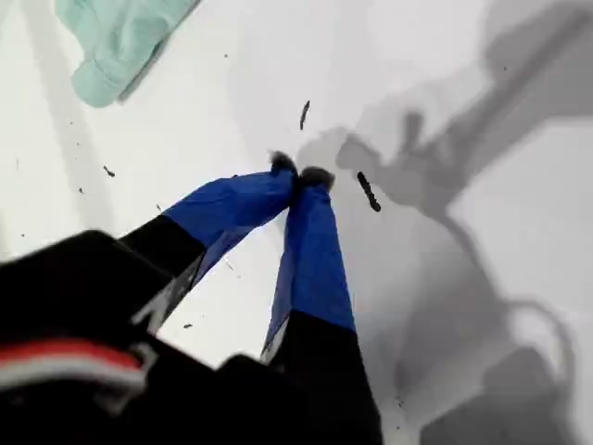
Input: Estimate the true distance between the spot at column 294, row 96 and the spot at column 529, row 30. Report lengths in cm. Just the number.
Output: 7.4
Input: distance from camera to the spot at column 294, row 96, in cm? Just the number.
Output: 15.9
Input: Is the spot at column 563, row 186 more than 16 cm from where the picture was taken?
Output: no
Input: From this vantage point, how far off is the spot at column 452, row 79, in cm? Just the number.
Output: 12.8
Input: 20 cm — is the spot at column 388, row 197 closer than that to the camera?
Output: yes
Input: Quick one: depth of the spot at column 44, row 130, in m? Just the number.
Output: 0.267
